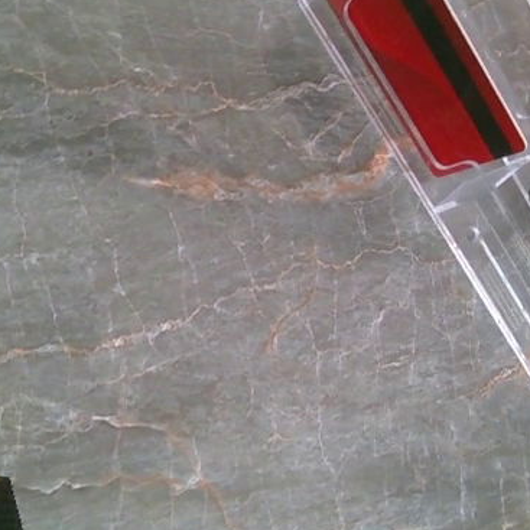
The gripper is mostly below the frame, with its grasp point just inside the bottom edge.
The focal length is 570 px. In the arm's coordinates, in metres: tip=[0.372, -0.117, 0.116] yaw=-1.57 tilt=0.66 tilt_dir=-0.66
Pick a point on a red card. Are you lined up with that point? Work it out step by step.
Red card: pixel (423, 62)
Spot straight below the gripper: (161, 417)
Error right in the image ≈ 0.084 m
Error up in the image ≈ 0.120 m
Image right, in the arm's axes = (cos(yaw), sin(yaw)) = (cos(-1.57), sin(-1.57)) = (0.001, -1.000)
Image up, in the arm's axes = (-sin(yaw), cos(yaw)) = (1.000, 0.001)
Move = error right × image right + error up × image up = 0.084 × (0.001, -1.000) + 0.120 × (1.000, 0.001) = (0.120, -0.084) m
Goal = tip + move = (0.372, -0.117) + (0.120, -0.084) = (0.492, -0.201) m
Distance to move = √(0.120² + (-0.084)²) = 0.146 m
Lined up (within 0.02 m)? 0.146 ≥ 0.02, so no
